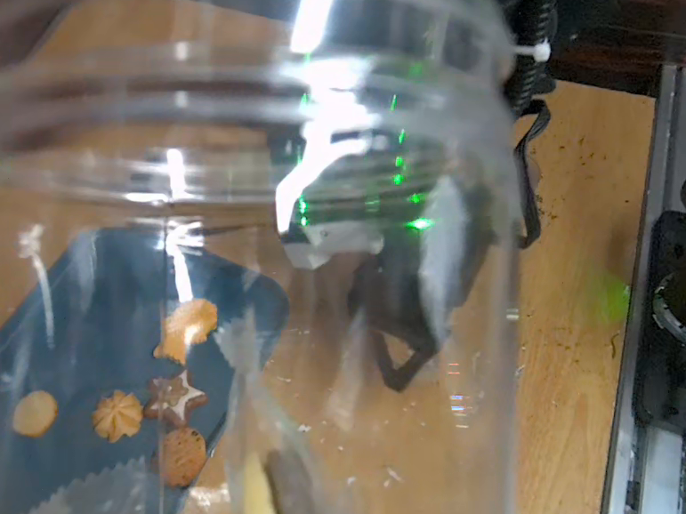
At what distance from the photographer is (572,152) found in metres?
0.657

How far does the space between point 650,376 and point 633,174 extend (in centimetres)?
21.8

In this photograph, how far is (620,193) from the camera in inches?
24.65

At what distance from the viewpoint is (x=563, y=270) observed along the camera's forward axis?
0.563 meters

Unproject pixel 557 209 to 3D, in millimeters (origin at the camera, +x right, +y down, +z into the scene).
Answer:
(183, -37, 608)

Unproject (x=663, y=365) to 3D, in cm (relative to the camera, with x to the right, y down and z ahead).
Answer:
(22.3, 7.7, 49.9)

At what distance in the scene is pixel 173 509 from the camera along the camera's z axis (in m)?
0.068

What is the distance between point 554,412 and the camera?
0.480 meters

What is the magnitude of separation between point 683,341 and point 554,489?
0.488 feet

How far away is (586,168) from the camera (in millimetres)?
644

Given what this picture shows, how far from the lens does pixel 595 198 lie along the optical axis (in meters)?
0.620

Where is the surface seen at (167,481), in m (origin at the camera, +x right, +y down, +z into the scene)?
(-0.022, 0.026, 0.070)

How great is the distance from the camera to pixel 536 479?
448mm

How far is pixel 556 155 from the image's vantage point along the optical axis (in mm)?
653
